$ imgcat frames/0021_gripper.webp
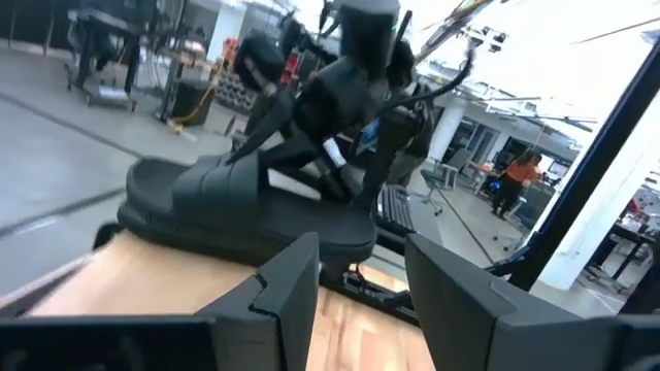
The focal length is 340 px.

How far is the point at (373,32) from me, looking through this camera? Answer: 31.5 cm
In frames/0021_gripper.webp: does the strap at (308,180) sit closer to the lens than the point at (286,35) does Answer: yes
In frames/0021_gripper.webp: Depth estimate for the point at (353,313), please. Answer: 70.1 cm
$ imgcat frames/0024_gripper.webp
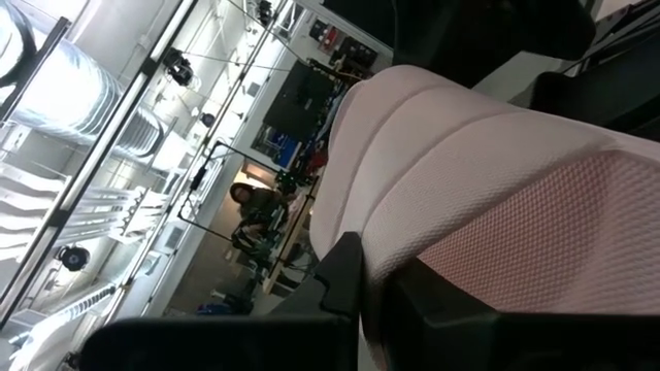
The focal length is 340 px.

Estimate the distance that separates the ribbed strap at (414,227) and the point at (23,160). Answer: 368.3 cm
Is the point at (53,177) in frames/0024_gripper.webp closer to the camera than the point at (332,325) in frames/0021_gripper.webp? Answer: no
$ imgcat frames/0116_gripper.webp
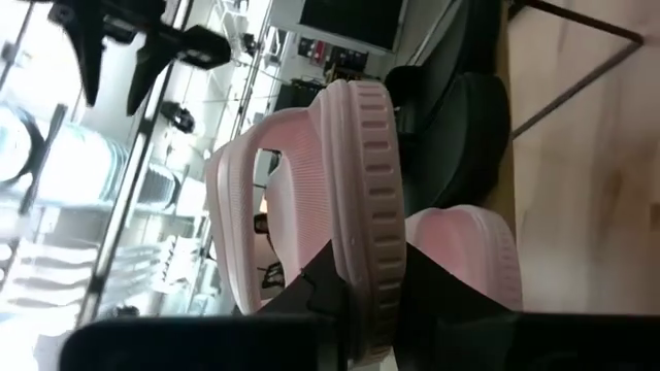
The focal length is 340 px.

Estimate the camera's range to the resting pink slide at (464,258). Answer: 18.6 cm
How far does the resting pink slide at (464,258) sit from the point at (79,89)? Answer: 347.0 cm
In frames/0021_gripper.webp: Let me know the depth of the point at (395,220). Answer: 103.9 cm
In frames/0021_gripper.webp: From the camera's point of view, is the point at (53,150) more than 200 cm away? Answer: yes
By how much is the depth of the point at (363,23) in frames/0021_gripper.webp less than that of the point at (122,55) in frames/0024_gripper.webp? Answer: 285.8 cm
